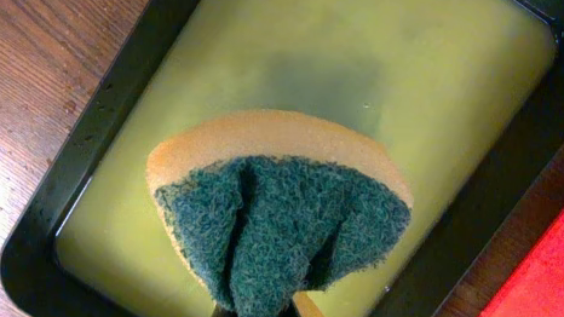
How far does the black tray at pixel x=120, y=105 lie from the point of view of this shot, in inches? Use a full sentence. The black tray at pixel x=120, y=105 is at a depth of 7.8 in.
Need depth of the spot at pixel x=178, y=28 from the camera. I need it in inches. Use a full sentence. The spot at pixel x=178, y=28 appears at a camera distance of 8.1 in.
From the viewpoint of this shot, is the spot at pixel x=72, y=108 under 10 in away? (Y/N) Y.
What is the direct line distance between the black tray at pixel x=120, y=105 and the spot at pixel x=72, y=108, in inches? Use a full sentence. The estimated distance from the spot at pixel x=72, y=108 to the black tray at pixel x=120, y=105 is 1.4 in.
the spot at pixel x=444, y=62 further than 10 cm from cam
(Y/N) Y.
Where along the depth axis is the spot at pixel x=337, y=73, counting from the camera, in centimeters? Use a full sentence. The distance between the lens and the spot at pixel x=337, y=73 is 21.3 cm.
